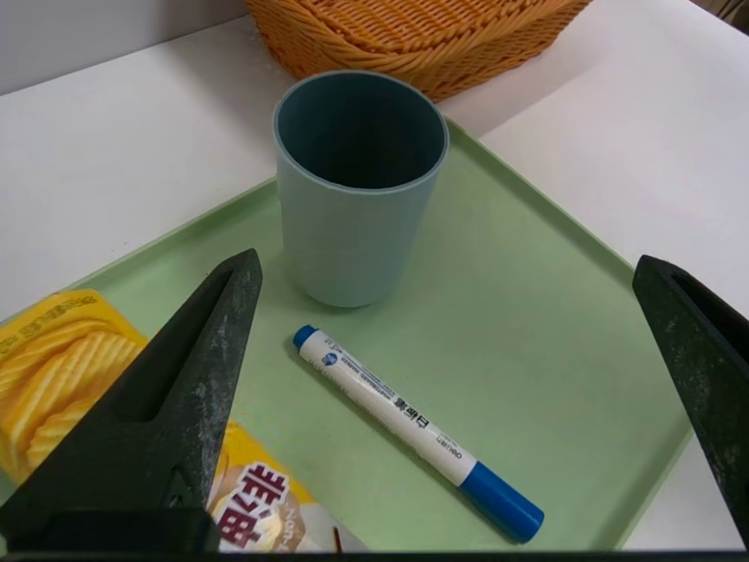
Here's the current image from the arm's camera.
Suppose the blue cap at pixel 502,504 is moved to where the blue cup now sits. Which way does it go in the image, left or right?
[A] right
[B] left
[B]
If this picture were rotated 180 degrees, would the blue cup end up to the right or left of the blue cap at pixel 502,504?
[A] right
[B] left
[A]
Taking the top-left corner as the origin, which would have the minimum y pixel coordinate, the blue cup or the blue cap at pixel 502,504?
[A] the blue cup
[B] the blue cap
[A]
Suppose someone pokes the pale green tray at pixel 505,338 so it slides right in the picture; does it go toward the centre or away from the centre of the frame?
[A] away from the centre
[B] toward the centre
[A]
